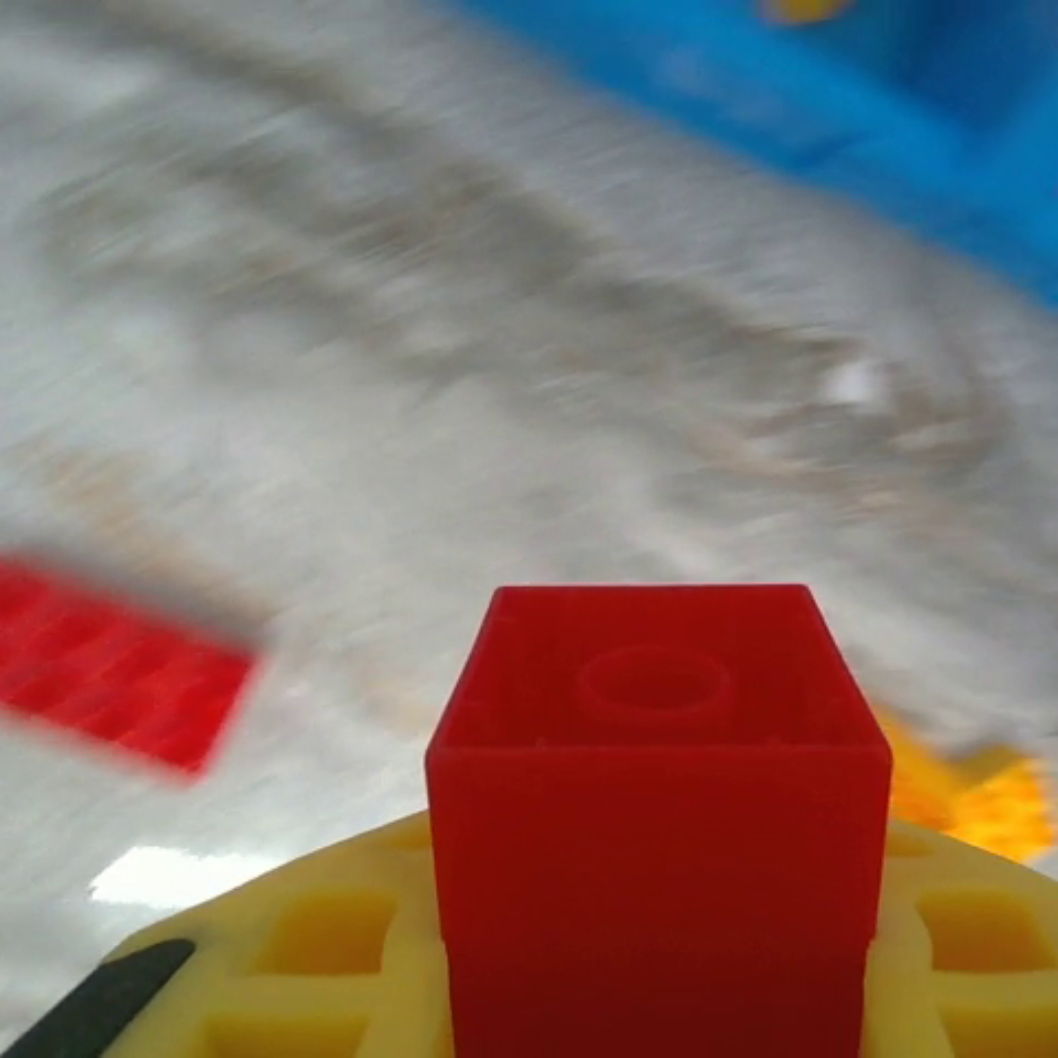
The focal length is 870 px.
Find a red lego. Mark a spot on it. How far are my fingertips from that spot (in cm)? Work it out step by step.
Where the fingertips would meet: at (653, 855), depth ≈ 9.3 cm
Red lego: at (657, 765), depth ≈ 5.6 cm
Ahead = object depth - fingertip depth = 5.6 - 9.3 = -3.7 cm
Right of the fingertips ≈ 0.0 cm
Down from the fingertips ≈ -2.0 cm
Distance = √(ahead² + right² + down²) = √((-3.7)² + 0.0² + (-2.0)²) = 4.2 cm
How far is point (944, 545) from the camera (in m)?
0.29
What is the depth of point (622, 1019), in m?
0.06
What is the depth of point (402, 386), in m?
0.23
